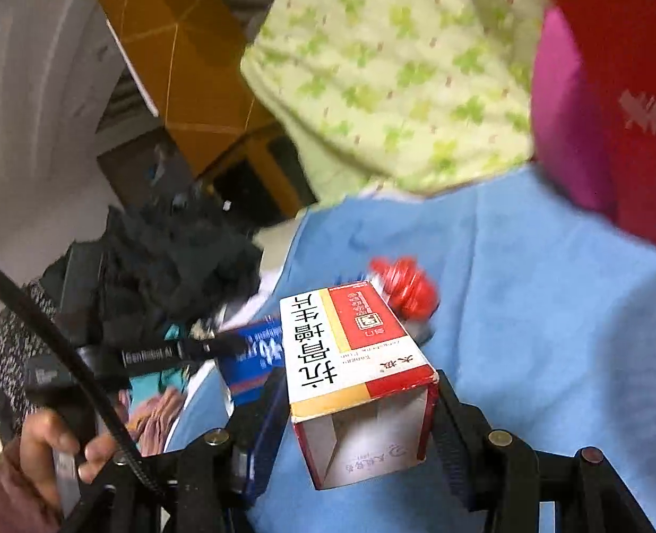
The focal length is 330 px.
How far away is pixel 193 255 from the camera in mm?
810

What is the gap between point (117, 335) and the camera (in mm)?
669

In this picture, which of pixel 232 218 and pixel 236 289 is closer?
pixel 236 289

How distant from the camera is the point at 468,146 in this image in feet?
2.65

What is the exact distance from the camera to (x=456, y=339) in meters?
0.33

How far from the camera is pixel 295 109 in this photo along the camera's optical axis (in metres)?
1.08

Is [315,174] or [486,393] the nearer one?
[486,393]

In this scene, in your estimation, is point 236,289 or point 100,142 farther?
point 100,142

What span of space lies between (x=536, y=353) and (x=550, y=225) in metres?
0.25

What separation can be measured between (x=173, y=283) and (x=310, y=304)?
0.81 meters

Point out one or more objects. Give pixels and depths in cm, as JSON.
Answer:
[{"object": "open-ended medicine box", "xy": [349, 354], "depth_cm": 10.5}]

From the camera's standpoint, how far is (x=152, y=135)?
4.08 metres

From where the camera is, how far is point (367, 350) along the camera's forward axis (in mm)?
105

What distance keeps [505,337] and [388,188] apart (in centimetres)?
64.9

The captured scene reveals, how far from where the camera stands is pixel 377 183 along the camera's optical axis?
0.89 meters

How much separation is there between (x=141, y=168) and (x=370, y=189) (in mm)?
4342

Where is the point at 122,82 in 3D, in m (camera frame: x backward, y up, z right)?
(-2.741, 2.129, -2.391)

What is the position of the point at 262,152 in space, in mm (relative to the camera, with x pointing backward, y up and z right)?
(-1149, 427, -248)
